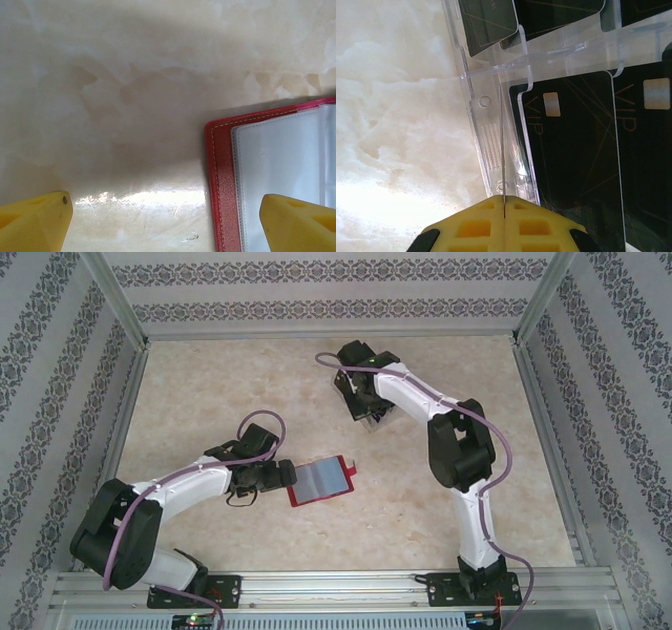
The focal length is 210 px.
### camera to the credit card @ (x=567, y=141) distance pls
Report lengths in centimeters. Roughly is fine. Write numbers in words.
eight centimetres

### camera to the surface at (x=559, y=222) distance pls
Report lengths in centimeters. Roughly is fine. Write numbers in words.
seven centimetres

### camera to the surface at (x=555, y=229) distance pls
Report lengths in centimeters. Roughly is fine. Write numbers in words.
six centimetres

### camera to the surface at (x=603, y=195) distance pls
Report lengths in centimeters. Roughly is fine. Write numbers in words.
eight centimetres

